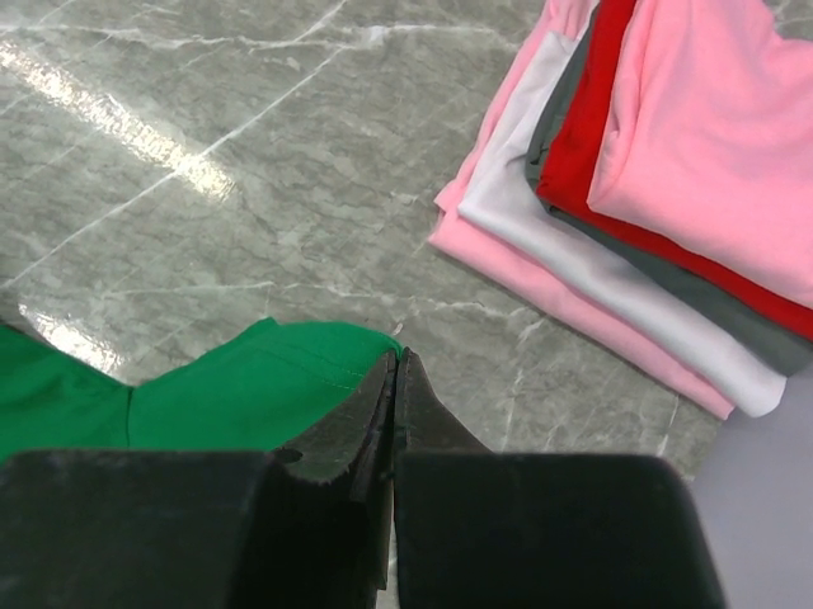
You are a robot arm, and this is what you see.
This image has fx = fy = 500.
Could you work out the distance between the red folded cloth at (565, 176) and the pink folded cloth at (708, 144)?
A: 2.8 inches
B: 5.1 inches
A: 2.8 inches
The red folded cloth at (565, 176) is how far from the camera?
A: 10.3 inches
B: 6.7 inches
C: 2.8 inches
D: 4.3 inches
A: 10.3 inches
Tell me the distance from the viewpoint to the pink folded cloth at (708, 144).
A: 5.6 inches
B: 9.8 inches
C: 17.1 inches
B: 9.8 inches
